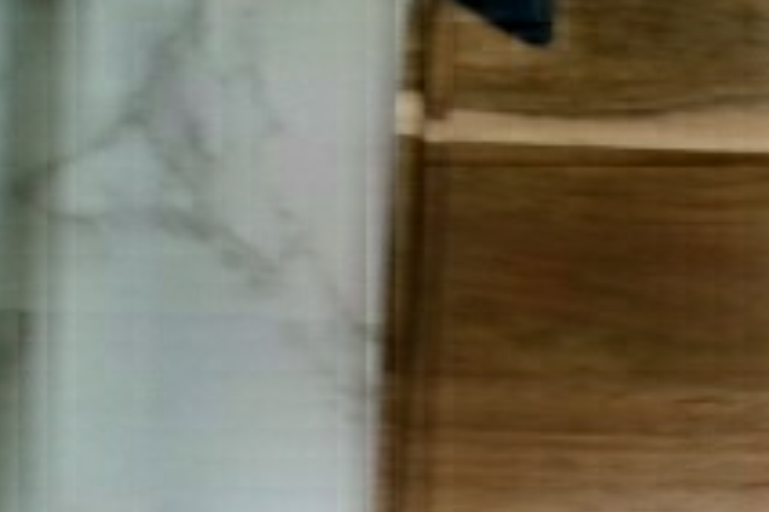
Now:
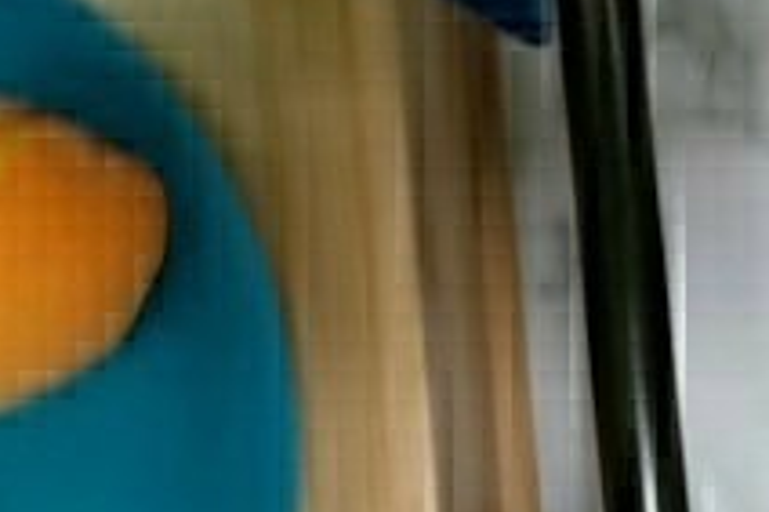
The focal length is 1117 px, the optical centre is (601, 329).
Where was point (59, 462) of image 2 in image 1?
out of view
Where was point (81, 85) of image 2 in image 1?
out of view
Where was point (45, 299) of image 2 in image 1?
out of view
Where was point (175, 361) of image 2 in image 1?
out of view
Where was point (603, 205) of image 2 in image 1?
out of view
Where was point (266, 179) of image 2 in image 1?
out of view
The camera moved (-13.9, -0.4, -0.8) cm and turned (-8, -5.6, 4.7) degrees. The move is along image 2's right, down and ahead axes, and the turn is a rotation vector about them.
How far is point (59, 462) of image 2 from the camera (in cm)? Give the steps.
Same point in image 1: out of view, so can't triangulate
Depth ≈ 23.2 cm
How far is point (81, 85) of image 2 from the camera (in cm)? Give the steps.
Same point in image 1: out of view, so can't triangulate
Depth ≈ 22.4 cm
